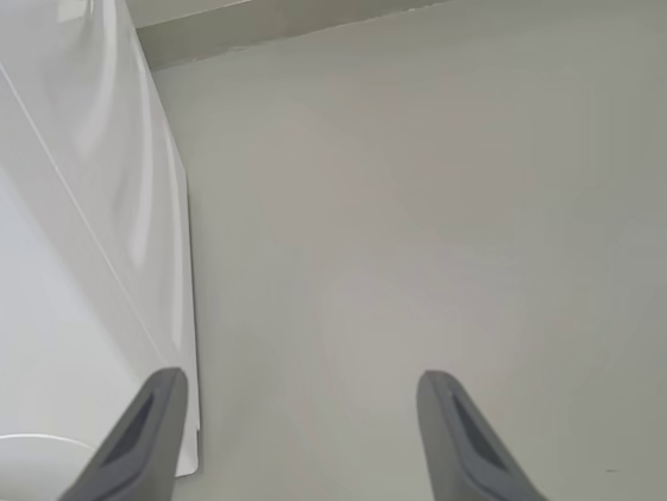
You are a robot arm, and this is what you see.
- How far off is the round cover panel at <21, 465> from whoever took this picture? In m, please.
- 0.379 m.
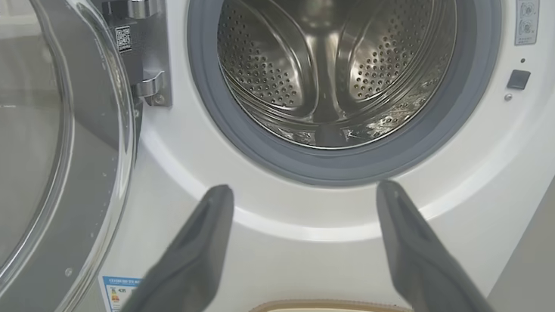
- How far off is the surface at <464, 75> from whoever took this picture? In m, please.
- 0.401 m.
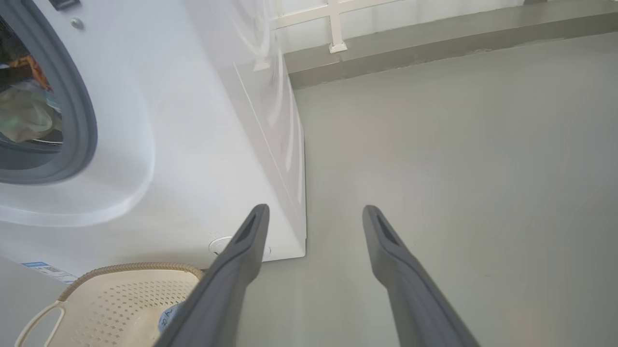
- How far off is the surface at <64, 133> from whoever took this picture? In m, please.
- 0.250 m.
